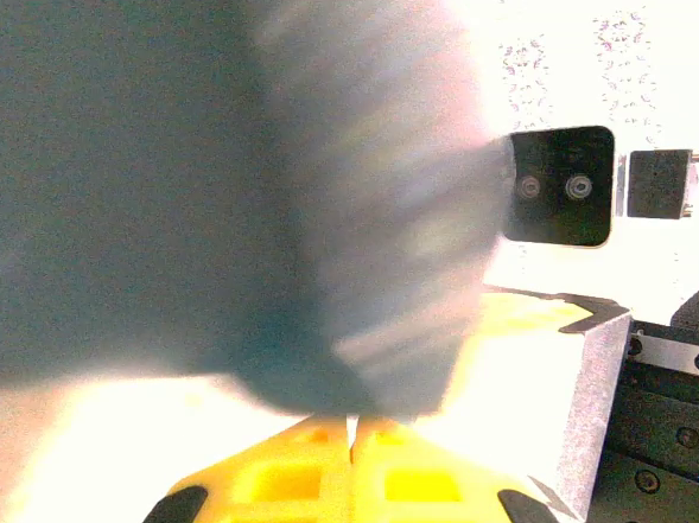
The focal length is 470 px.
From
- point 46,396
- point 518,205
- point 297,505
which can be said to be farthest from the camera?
point 518,205

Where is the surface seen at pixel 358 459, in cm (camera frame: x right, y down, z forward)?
(0.1, 3.0, 7.1)

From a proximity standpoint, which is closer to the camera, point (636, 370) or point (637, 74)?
point (636, 370)

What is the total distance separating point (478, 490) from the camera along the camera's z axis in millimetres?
63

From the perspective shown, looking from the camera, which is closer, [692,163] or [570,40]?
[692,163]

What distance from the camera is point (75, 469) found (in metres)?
0.09

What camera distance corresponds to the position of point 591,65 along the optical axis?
26.70 inches

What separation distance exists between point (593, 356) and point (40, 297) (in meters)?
0.12

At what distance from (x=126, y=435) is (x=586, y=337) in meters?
0.11

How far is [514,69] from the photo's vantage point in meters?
0.72

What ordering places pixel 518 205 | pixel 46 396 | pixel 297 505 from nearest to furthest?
pixel 297 505, pixel 46 396, pixel 518 205

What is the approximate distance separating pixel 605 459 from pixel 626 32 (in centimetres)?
72.2

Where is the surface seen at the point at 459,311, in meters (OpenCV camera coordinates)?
(0.031, 0.014, 0.132)

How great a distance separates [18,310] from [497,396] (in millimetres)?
97

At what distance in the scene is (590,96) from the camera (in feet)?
2.22

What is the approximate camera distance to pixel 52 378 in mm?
88

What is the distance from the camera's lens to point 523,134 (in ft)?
0.57

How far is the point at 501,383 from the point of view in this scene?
10.3 centimetres

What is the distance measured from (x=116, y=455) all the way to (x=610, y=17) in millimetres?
815

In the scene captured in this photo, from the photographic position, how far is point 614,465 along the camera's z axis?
13.7cm

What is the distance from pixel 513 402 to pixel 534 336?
16 millimetres

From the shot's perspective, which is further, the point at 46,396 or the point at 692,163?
the point at 692,163

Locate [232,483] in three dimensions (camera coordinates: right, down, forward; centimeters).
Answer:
(-1.6, 3.1, 6.4)
